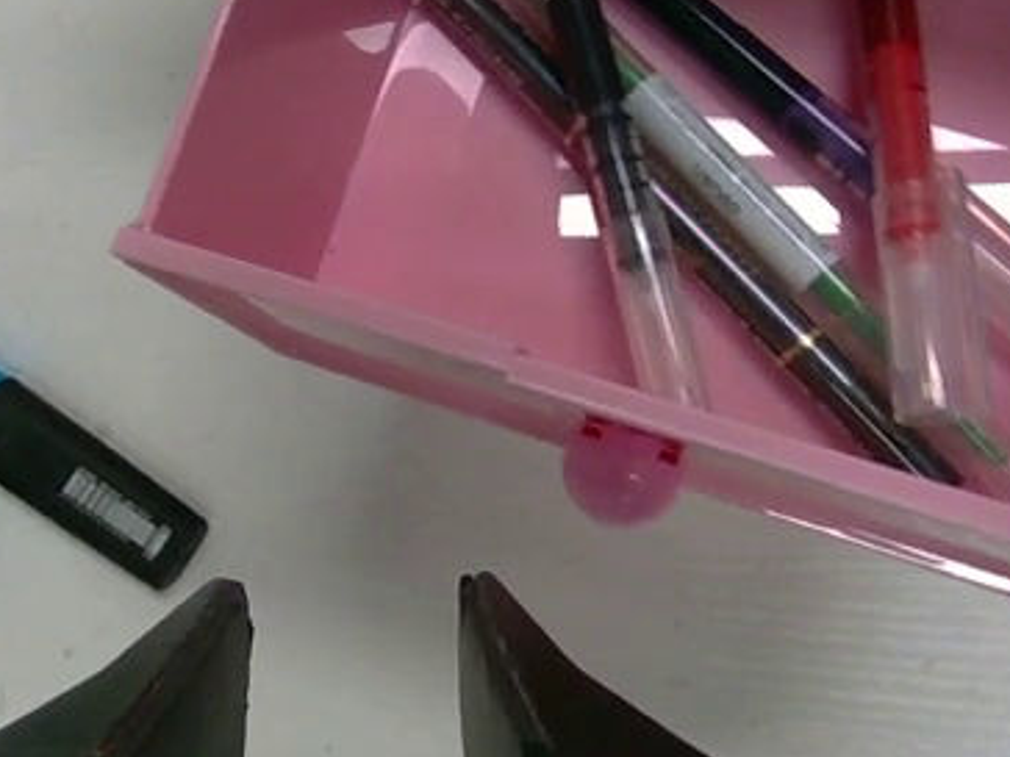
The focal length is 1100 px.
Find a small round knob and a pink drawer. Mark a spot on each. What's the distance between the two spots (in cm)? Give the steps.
Small round knob: at (622, 470), depth ≈ 16.2 cm
Pink drawer: at (331, 173), depth ≈ 20.5 cm
Difference in the image plane ≈ 7.1 cm
Depth difference = 20.5 − 16.2 = 4.3 cm
Distance = √(difference in the image plane² + depth difference²) = √(7.1² + 4.3²) = 8.3 cm
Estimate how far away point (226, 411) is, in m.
0.31
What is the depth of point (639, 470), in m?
0.16
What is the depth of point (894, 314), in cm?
17.4
